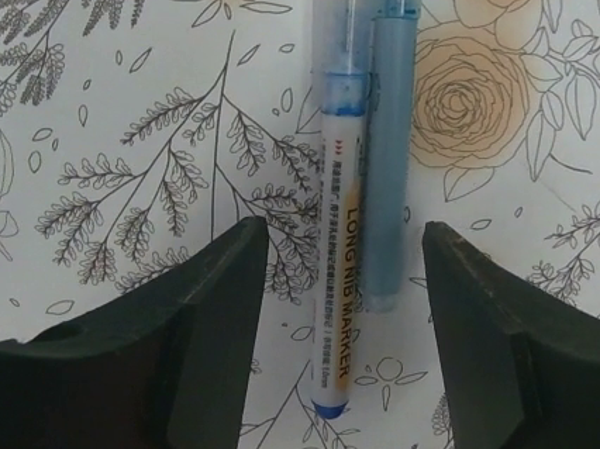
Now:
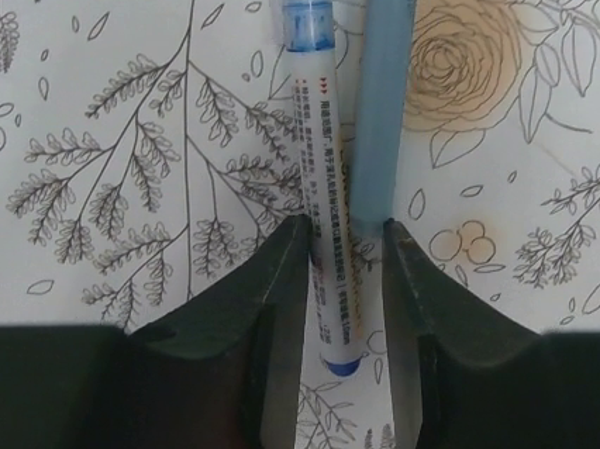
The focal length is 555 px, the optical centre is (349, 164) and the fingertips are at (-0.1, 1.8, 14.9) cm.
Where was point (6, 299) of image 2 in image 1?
[24, 318]
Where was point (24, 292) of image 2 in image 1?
[43, 311]
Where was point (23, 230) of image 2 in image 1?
[49, 250]
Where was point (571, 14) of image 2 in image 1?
[574, 66]
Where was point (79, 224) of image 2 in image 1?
[105, 246]
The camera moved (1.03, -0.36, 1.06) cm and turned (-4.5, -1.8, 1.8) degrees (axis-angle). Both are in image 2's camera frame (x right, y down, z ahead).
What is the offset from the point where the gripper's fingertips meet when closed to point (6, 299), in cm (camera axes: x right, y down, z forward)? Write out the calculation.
Same point in image 1: (24, 318)
Lens distortion: small
Corrected for the turn = (24, 318) rotated by (4.5, 1.8, -1.8) degrees = (57, 279)
Parallax in x = 57 - 6 = 51 px
Pixels from centre = 57 - 349 = -292 px
Depth = (focal length * move right - pixels from centre * move ahead) / parallax = (555 * 1.03 - (-292) * 1.06) / 51 = (571.65 - (-309.52)) / 51 = 881.17 / 51 = 17.3 cm
Right of the camera ≈ -10.9 cm
Down from the camera ≈ 4.3 cm
Offset = (right, down, depth) - fingertips = (-10.9, 4.3, 17.3) - (-0.1, 1.8, 14.9) = (-10.8, 2.5, 2.4) cm
Between the fingers? no
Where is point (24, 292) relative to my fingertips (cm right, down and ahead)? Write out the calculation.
Same point in image 1: (43, 311)
Lens distortion: small
Corrected for the turn = (43, 311) rotated by (4.5, 1.8, -1.8) degrees = (74, 272)
Parallax in x = 74 - 24 = 50 px
Pixels from centre = 74 - 349 = -275 px
Depth = (focal length * move right - pixels from centre * move ahead) / parallax = (555 * 1.03 - (-275) * 1.06) / 50 = (571.65 - (-291.5)) / 50 = 863.15 / 50 = 17.3 cm
Right of the camera ≈ -10.3 cm
Down from the camera ≈ 4.0 cm
Offset = (right, down, depth) - fingertips = (-10.3, 4.0, 17.3) - (-0.1, 1.8, 14.9) = (-10.2, 2.2, 2.4) cm
Between the fingers? no
